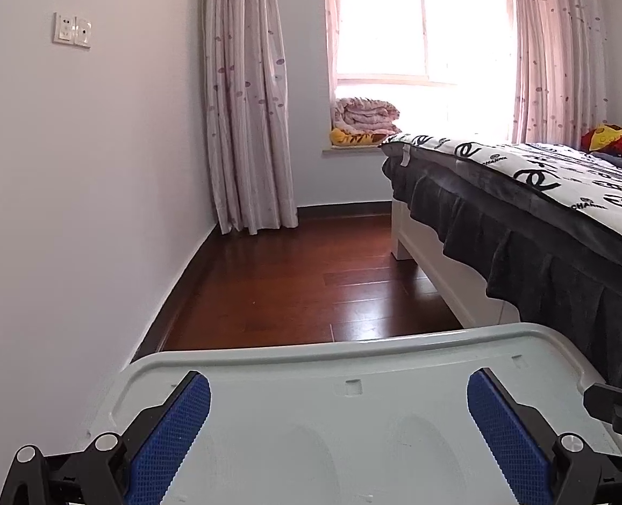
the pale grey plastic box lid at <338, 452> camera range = 28.6 centimetres
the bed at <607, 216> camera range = 31.8 centimetres
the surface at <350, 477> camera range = 25.7 centimetres
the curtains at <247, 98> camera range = 171.2 centimetres
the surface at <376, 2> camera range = 202.2 centimetres
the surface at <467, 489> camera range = 22.1 centimetres
